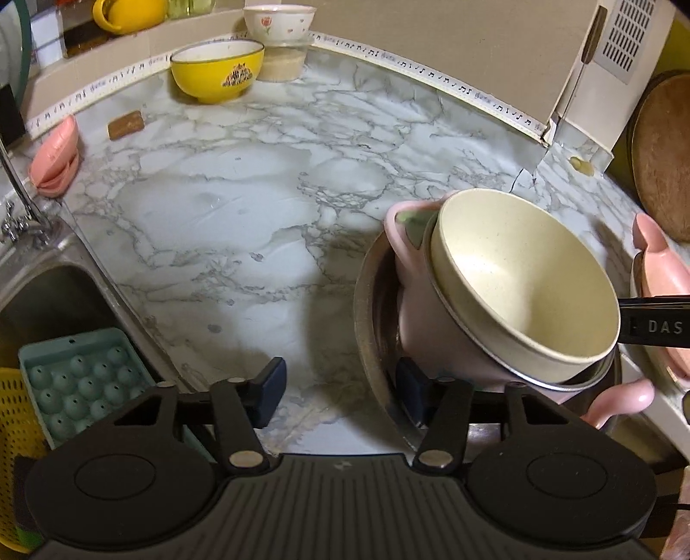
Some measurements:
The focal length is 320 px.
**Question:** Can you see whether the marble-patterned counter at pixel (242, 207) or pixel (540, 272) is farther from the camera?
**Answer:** the marble-patterned counter at pixel (242, 207)

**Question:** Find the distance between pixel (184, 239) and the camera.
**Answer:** 231 mm

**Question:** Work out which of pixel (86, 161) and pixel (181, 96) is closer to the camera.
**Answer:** pixel (86, 161)

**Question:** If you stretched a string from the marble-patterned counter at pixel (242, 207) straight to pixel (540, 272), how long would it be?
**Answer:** 233 mm

